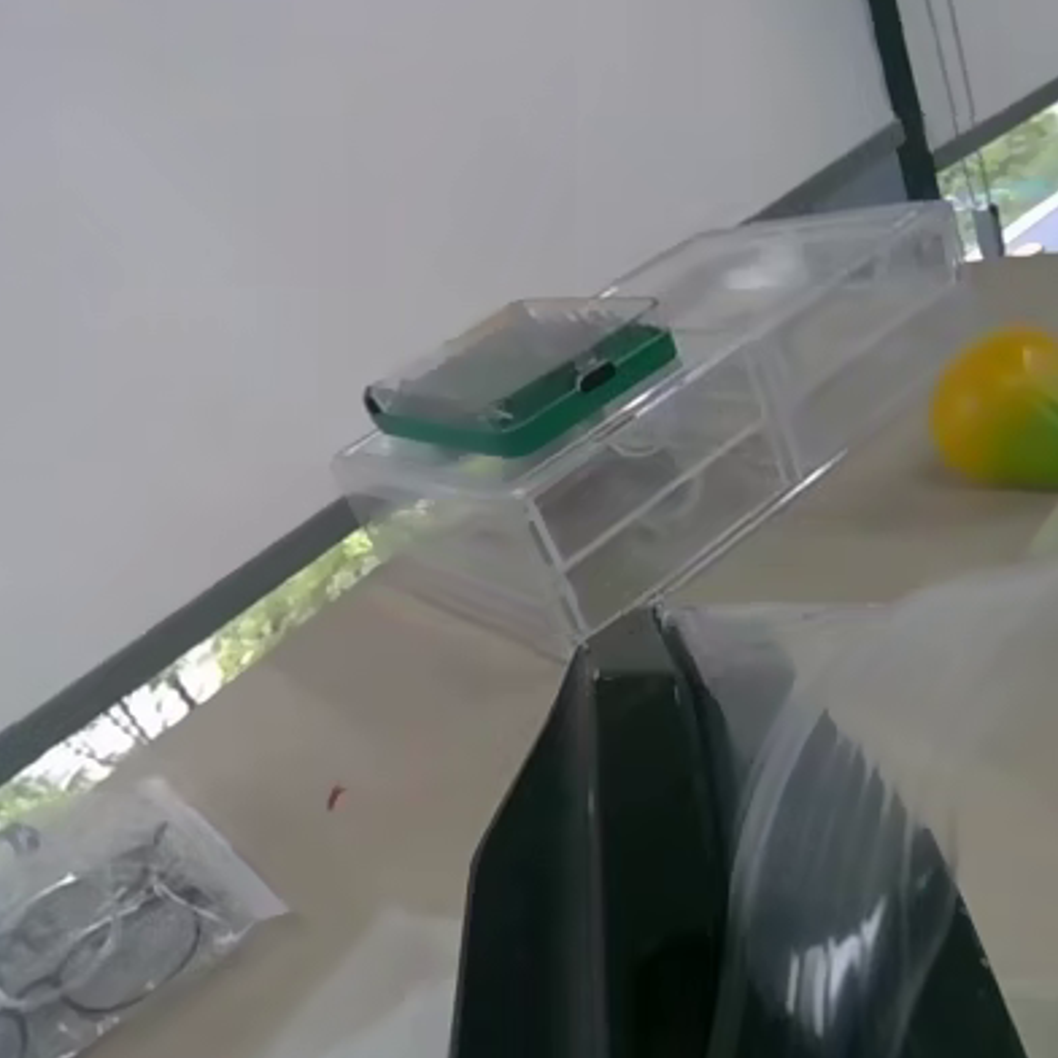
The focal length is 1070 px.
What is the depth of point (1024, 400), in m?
0.431
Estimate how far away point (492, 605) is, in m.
0.532
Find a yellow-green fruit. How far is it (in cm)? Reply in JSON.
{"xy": [1018, 406], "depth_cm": 43.3}
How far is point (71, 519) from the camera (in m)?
0.713
